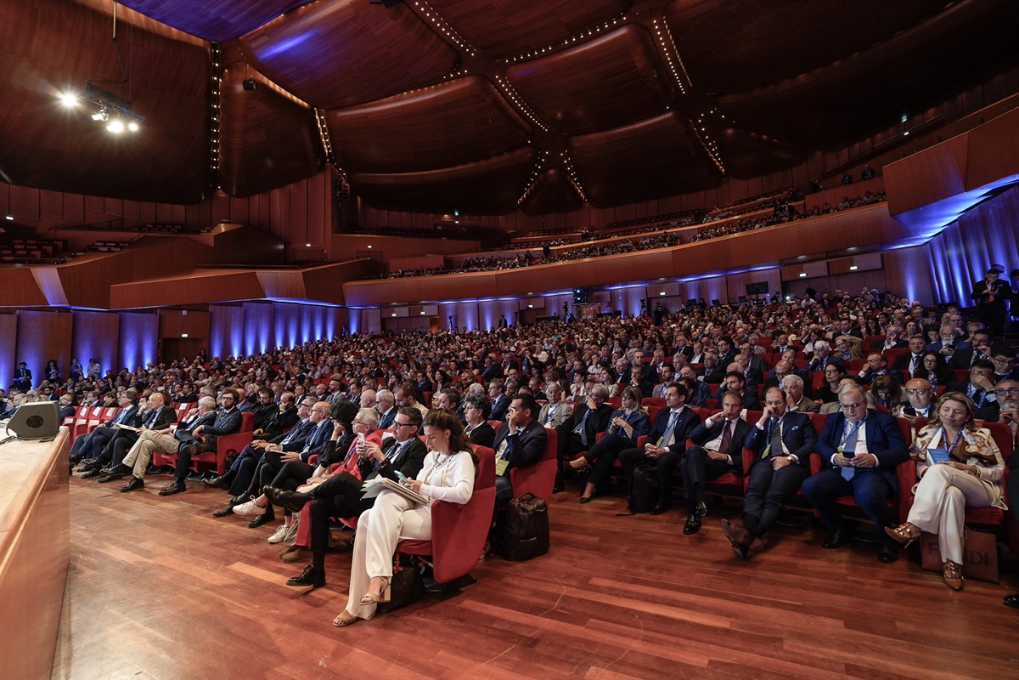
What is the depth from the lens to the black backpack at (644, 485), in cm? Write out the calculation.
Edges: (645, 462), (642, 513)
True size across the view ≈ 29.1 cm
Size in pixels = √((645 - 642)² + (513 - 462)²) = 51 px
Focal length ≈ 510 px
Distance = focal length · true size / size in pixels = 510 · 29.1 / 51 = 291.0 cm
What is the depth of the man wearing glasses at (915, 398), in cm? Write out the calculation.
Edges: (926, 379), (904, 418)
True size across the view ≈ 21.2 cm
Size in pixels = √((926 - 904)² + (418 - 379)²) = 45 px
Distance = focal length · true size / size in pixels = 510 · 21.2 / 45 = 240.3 cm
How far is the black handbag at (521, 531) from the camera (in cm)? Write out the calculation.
Edges: (524, 492), (524, 560)
True size across the view ≈ 31.0 cm
Size in pixels = 560 - 492 = 68 px
Distance = focal length · true size / size in pixels = 510 · 31.0 / 68 = 232.5 cm
